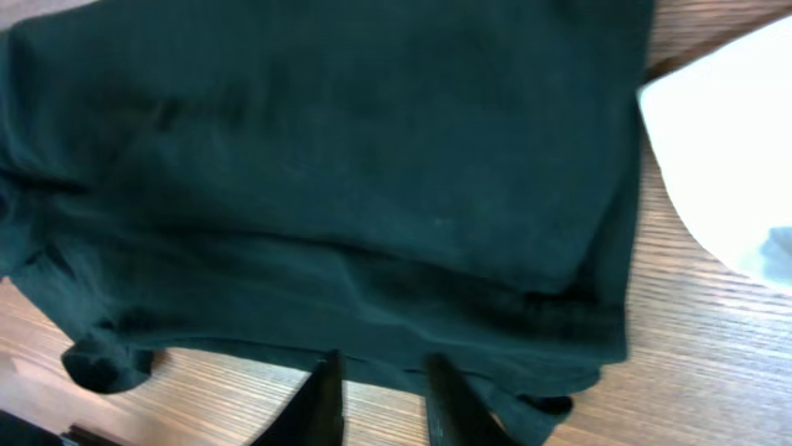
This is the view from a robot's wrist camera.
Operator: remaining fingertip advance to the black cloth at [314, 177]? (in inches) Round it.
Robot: Around 5 inches to go.
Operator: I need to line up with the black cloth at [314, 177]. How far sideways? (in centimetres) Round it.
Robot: I'd say 4 centimetres left.
